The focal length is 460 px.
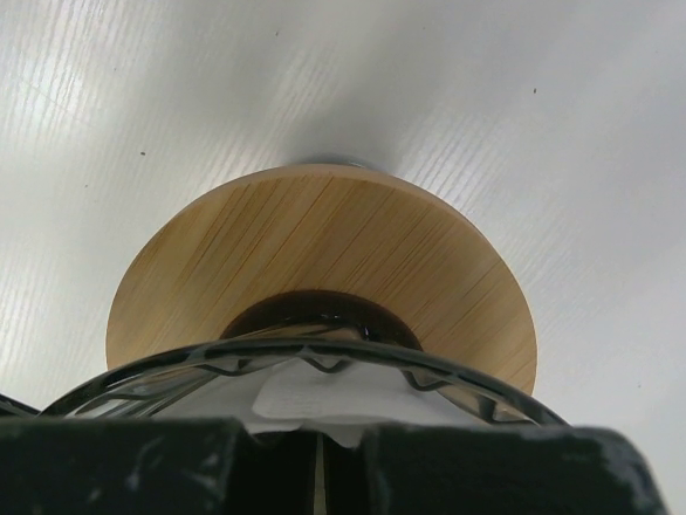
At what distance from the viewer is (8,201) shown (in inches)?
10.07

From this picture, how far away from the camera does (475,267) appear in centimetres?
11.3

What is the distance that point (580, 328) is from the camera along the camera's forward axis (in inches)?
11.18

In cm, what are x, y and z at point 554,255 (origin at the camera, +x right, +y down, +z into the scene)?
(12.1, -0.1, 26.5)

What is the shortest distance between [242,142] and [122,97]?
65 mm

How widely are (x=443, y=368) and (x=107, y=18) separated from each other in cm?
23.0

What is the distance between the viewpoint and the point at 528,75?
8.96 inches

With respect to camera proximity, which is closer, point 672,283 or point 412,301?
point 412,301

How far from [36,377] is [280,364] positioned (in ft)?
0.969

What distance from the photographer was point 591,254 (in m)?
0.264

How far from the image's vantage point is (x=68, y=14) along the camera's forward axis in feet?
0.717

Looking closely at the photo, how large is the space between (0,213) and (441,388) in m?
0.279

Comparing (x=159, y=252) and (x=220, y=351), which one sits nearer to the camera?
(x=220, y=351)

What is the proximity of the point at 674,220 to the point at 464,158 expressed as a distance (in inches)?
4.90

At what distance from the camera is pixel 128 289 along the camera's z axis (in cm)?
11.9

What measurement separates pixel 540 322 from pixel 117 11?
0.286 m

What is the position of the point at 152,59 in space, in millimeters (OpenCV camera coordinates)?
(-95, -98, 226)

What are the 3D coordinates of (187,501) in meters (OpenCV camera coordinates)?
(-0.010, 0.016, 0.030)

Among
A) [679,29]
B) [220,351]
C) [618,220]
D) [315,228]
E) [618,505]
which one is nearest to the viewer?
[618,505]

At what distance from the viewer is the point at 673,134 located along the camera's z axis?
0.238m

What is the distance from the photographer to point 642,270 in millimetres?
268

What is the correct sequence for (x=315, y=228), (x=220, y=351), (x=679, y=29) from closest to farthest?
(x=220, y=351)
(x=315, y=228)
(x=679, y=29)

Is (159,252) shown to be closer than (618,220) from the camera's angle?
Yes
